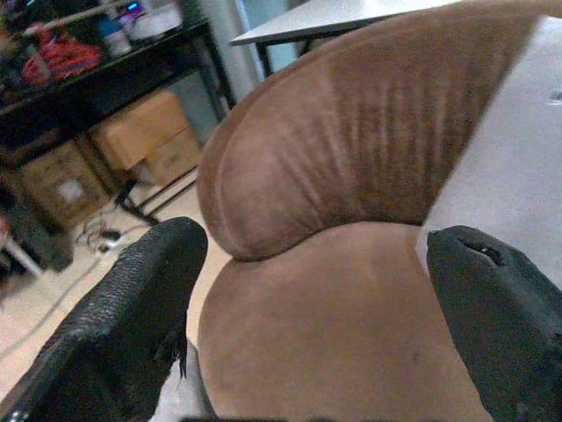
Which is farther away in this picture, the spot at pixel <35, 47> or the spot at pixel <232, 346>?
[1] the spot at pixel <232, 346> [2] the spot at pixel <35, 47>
[2] the spot at pixel <35, 47>

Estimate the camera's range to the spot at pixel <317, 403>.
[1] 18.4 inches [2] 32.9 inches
[1] 18.4 inches

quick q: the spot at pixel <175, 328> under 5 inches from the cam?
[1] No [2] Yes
[2] Yes

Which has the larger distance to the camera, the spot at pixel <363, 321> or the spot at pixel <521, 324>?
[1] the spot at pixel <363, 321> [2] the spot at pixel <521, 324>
[1] the spot at pixel <363, 321>

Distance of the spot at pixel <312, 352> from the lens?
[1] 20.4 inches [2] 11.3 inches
[1] 20.4 inches

